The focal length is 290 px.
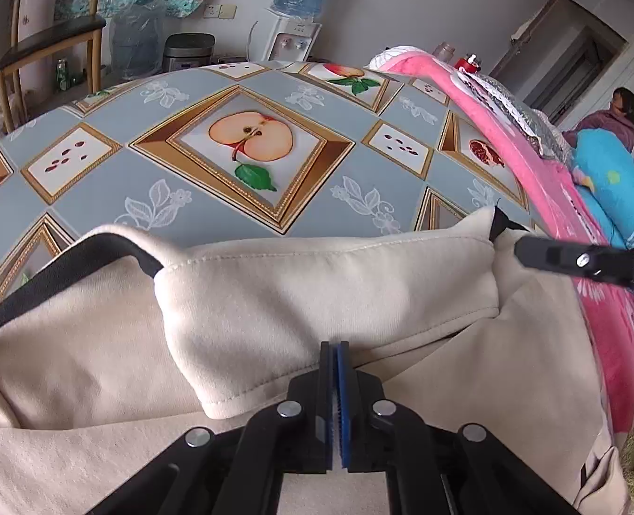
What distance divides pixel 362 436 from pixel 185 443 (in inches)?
1.89

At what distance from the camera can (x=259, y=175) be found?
0.617 feet

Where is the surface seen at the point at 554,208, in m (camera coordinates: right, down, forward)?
(0.373, -0.088, 0.339)

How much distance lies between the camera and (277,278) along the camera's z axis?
0.115m

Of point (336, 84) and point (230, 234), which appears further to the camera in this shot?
point (336, 84)

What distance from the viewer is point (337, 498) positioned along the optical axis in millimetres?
85

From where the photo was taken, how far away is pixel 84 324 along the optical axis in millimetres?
88

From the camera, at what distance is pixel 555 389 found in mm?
149

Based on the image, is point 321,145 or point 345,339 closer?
point 345,339

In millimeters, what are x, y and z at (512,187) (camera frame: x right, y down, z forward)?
(244, -94, 296)

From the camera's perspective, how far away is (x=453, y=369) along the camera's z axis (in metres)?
0.128

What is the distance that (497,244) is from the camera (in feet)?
0.688

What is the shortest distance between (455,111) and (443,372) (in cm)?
39.9

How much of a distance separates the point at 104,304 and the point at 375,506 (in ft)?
0.474

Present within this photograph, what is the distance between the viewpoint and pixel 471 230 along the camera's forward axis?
17.5cm

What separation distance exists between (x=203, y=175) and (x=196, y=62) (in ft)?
4.109

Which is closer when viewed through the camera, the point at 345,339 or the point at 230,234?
the point at 345,339

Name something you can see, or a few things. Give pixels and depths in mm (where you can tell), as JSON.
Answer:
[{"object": "pink blanket", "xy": [505, 122]}, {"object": "table", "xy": [214, 211], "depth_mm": 161}, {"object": "cream garment", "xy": [90, 351], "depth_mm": 86}]
